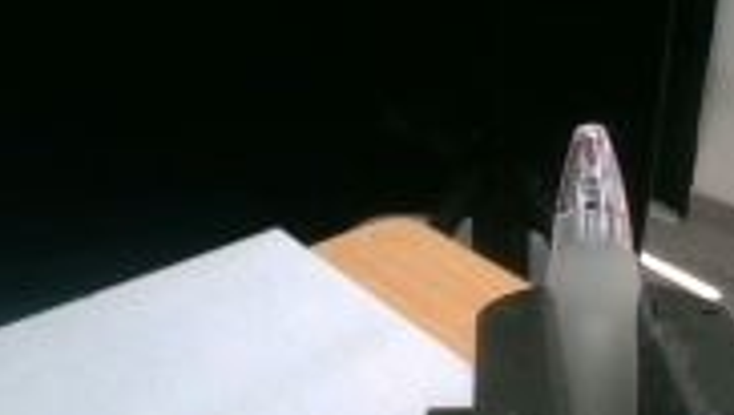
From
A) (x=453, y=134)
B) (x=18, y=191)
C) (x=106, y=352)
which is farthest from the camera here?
(x=453, y=134)

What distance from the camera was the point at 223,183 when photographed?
42.73 inches

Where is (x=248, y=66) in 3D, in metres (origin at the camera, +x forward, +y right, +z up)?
(1.062, -0.129, 0.157)

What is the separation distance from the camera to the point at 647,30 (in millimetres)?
1229

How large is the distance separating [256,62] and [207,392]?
0.68 meters

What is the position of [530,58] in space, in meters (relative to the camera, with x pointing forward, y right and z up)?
(1.376, 0.257, 0.231)

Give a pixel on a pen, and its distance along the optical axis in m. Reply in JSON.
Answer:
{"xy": [598, 356], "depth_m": 0.087}

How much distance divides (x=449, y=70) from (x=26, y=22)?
23.28 inches

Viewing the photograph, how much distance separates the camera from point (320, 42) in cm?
112.4

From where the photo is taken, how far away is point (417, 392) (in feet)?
1.39

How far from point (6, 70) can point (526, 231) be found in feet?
2.86

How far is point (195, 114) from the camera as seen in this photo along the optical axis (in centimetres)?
103.4

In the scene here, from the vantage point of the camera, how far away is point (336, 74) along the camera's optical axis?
1.16 m

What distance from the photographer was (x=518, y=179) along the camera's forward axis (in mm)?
1466

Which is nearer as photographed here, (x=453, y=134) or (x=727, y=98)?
(x=453, y=134)

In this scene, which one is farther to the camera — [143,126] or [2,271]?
[143,126]

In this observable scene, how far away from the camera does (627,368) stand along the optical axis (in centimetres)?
8.6

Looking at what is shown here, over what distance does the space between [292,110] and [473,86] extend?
330 millimetres
